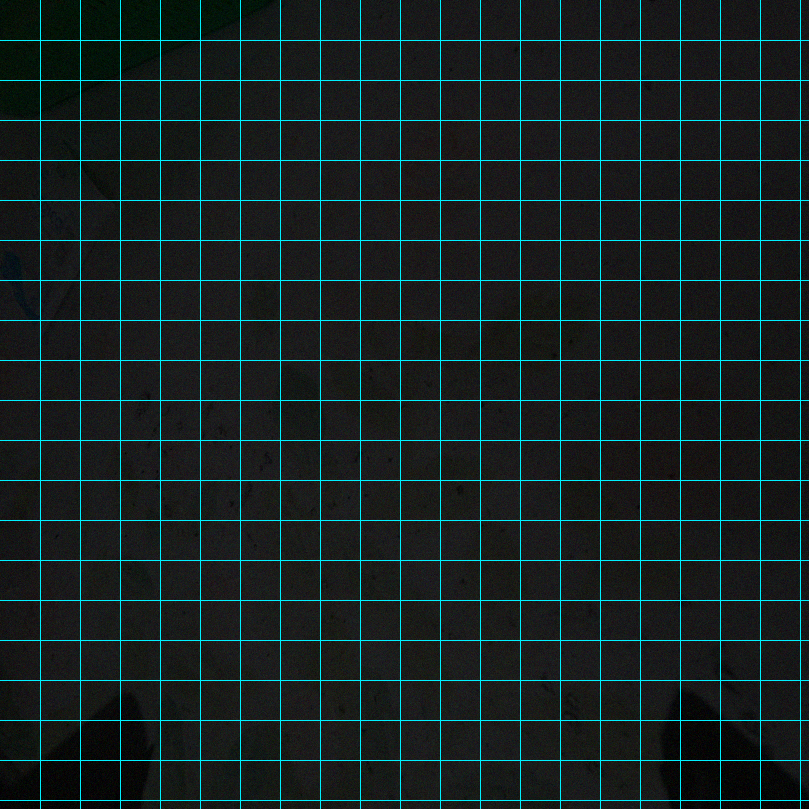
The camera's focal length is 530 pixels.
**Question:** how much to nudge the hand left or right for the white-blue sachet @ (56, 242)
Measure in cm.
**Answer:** Left 24.2 cm.

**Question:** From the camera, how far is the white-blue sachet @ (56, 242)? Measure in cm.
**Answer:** ~37.3 cm.

